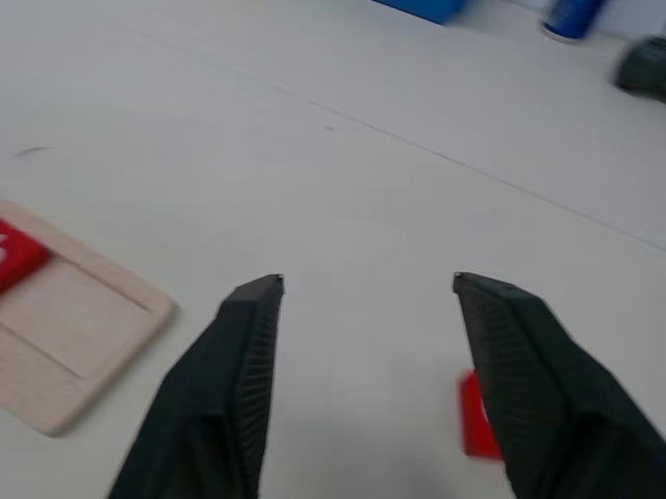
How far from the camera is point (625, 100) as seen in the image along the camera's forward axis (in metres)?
0.368

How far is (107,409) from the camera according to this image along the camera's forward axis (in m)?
0.134

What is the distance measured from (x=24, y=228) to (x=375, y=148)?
0.614 feet

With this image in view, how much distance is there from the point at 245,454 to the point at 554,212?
0.235 metres

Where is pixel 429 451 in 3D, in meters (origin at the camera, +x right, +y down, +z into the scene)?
(0.028, 0.056, 0.112)

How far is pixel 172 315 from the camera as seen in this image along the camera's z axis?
16.0 centimetres

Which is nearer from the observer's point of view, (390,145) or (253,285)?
(253,285)

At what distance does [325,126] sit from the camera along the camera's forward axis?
261 mm

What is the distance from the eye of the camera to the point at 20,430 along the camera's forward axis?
12.6cm

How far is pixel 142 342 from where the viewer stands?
0.151 meters

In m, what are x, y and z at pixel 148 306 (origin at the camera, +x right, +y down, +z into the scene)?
(-0.071, 0.023, 0.161)

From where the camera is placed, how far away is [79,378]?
13.9 cm

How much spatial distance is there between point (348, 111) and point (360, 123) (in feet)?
0.048

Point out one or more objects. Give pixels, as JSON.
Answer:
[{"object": "red block", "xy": [475, 419]}]

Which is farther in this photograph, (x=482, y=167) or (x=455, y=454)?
(x=482, y=167)

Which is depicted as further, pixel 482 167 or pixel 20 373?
pixel 482 167

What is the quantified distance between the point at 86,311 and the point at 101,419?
1.72 inches

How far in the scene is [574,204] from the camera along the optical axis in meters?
0.248
